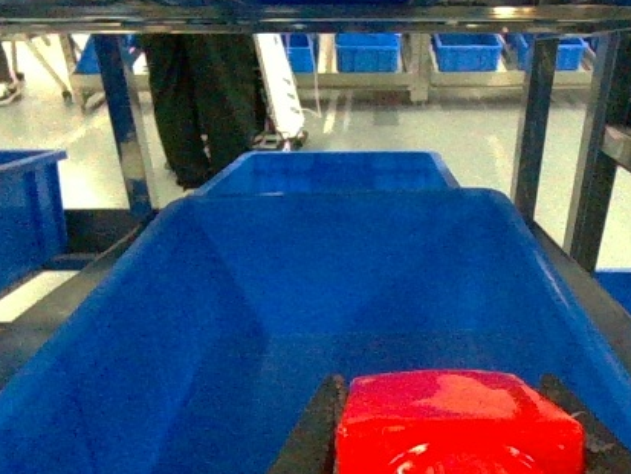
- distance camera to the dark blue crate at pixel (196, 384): 0.592 m.
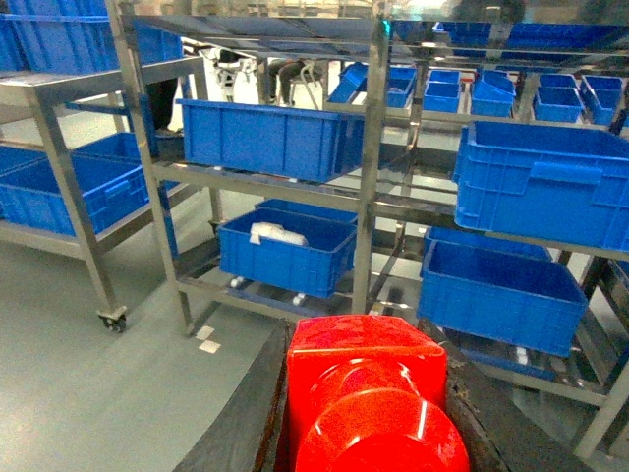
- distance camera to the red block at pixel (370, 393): 0.069 m.
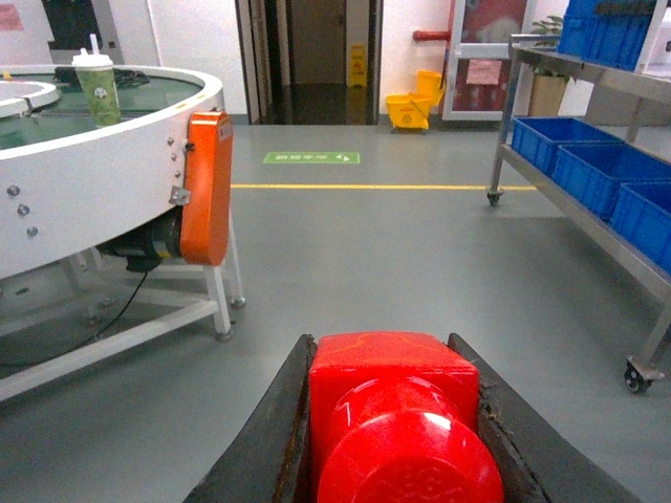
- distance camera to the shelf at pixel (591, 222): 1.577 m.
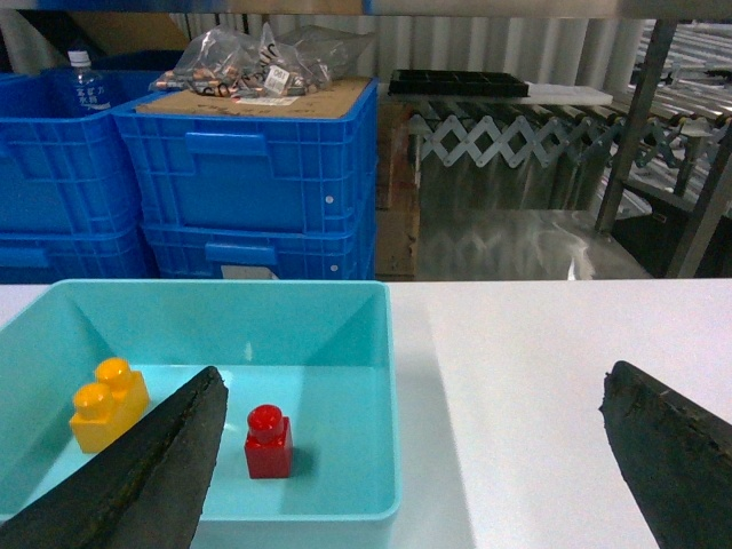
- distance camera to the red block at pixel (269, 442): 0.343 m.
